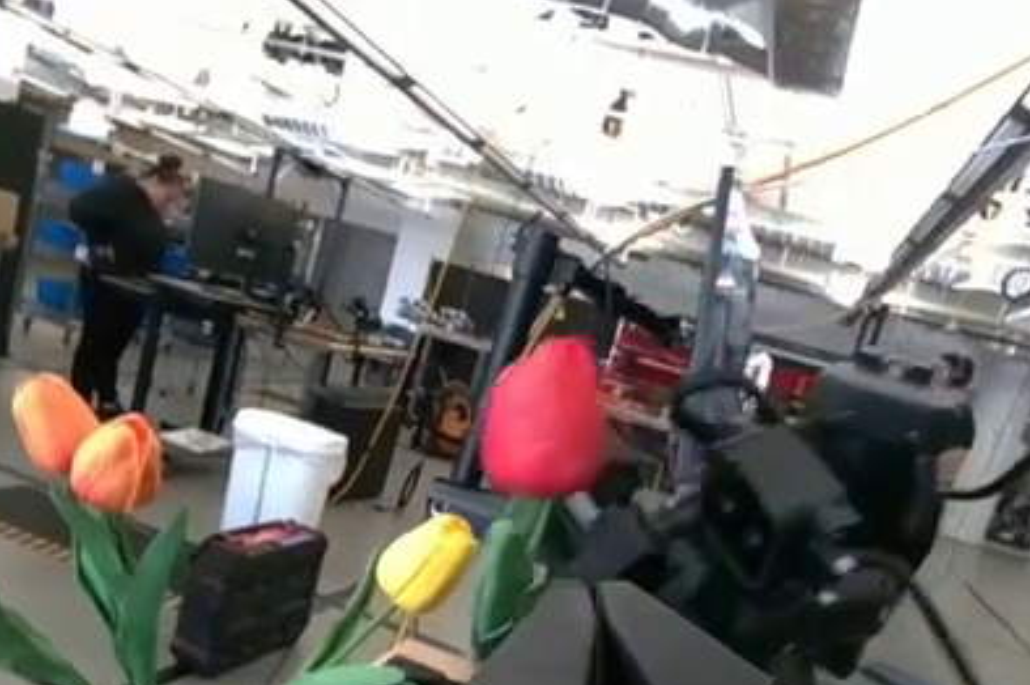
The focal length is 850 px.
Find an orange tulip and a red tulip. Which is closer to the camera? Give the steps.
Orange tulip: at (56, 419), depth ≈ 37.1 cm
Red tulip: at (545, 422), depth ≈ 24.6 cm
Compare the depths: 24.6 < 37.1
Answer: red tulip
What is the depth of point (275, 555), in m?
2.570
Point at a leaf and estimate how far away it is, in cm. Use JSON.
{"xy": [335, 683], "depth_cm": 36.7}
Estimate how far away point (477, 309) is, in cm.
563.3
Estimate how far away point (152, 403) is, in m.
4.710
